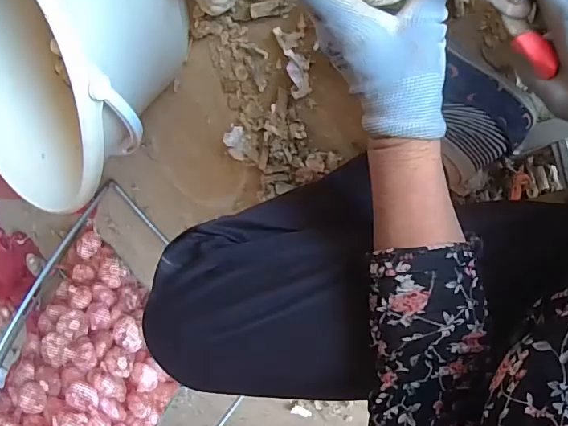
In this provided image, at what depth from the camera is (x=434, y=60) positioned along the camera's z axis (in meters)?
0.285

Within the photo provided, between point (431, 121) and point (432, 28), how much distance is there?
0.060 metres

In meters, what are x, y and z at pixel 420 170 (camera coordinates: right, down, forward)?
(0.085, -0.027, 0.303)

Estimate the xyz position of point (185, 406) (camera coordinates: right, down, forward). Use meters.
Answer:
(-0.355, 0.598, 1.511)

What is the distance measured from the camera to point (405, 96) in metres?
0.293

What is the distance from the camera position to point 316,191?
0.465 meters

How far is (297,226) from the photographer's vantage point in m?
0.422

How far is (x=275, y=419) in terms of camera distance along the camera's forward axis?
4.178 feet

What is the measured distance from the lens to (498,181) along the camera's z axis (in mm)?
576

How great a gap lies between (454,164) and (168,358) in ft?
1.121

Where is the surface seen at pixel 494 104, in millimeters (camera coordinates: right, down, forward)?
(216, -119, 483)

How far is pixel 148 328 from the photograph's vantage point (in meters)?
0.445

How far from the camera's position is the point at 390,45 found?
0.921 feet

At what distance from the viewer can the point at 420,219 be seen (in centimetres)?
30.6
